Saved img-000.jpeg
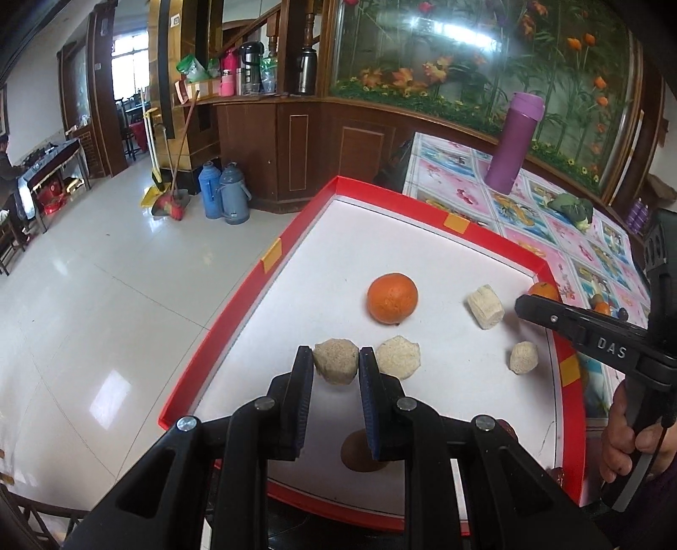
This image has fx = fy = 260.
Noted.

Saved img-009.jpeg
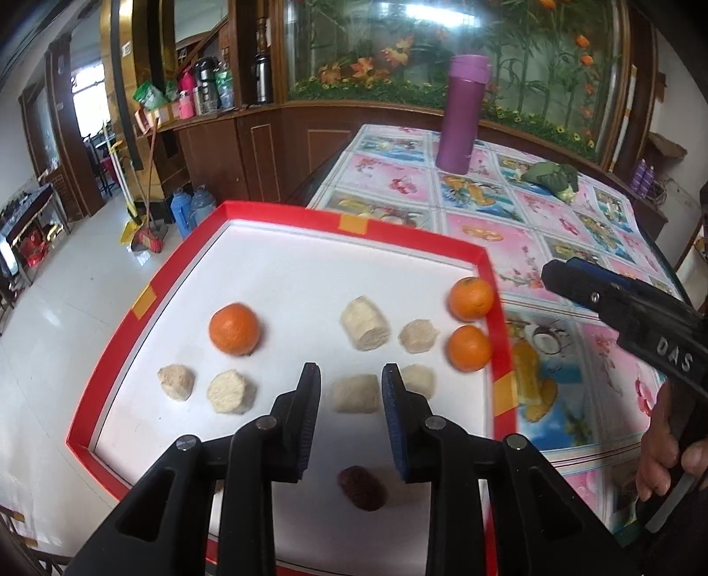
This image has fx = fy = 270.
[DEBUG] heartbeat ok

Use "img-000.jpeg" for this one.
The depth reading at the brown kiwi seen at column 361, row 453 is 10 centimeters.
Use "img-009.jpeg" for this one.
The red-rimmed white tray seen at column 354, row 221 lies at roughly 24 centimeters from the camera.
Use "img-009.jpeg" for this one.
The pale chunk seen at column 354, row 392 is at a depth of 15 centimeters.
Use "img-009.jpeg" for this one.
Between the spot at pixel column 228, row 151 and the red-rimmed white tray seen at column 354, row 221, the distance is 135 centimeters.
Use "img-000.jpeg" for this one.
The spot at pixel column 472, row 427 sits 6 centimeters from the camera.
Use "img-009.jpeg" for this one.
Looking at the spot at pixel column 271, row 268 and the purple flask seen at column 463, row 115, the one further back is the purple flask seen at column 463, row 115.
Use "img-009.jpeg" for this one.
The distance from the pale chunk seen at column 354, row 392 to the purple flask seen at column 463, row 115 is 44 centimeters.
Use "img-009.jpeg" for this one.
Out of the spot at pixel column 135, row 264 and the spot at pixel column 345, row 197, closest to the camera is the spot at pixel column 345, row 197.
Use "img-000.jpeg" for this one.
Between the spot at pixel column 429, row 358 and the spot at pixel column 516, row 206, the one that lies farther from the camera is the spot at pixel column 516, row 206.
